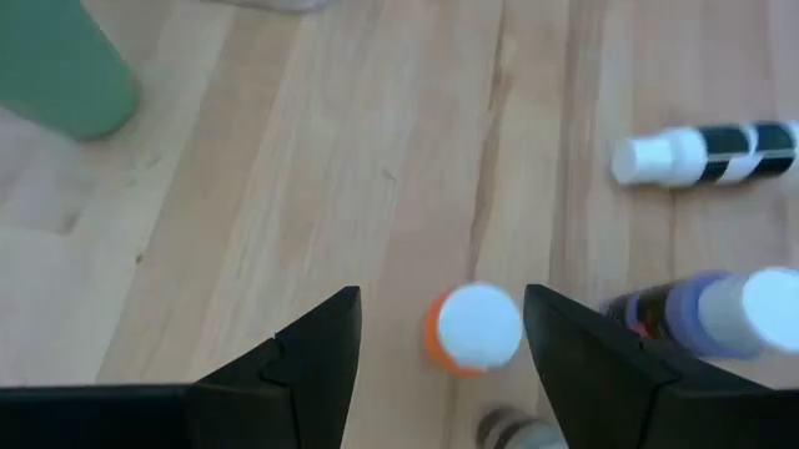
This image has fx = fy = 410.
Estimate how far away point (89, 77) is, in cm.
21.9
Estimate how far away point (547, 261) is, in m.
0.235
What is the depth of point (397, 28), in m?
0.284
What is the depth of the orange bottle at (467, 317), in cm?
12.7
